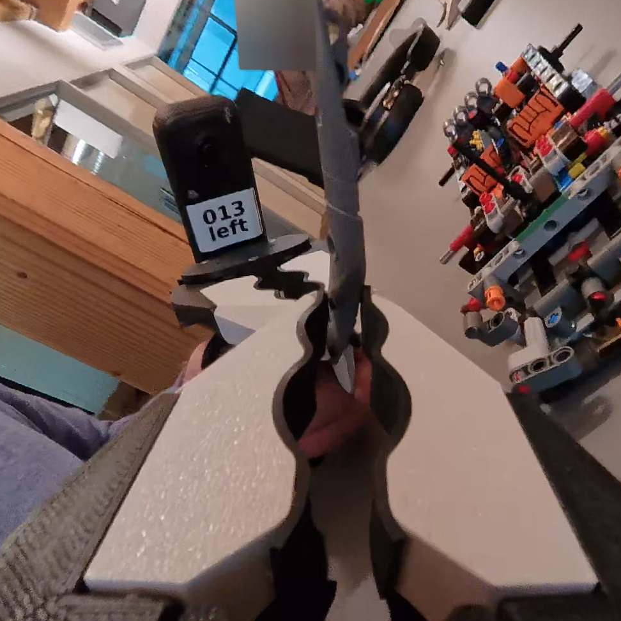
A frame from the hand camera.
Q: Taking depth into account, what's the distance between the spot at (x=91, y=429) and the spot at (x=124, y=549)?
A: 39.5 centimetres
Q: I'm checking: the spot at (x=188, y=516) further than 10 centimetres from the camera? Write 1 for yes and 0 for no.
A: 0
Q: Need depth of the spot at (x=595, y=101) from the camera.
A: 20.1 centimetres
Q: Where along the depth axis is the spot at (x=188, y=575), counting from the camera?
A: 6.3 centimetres
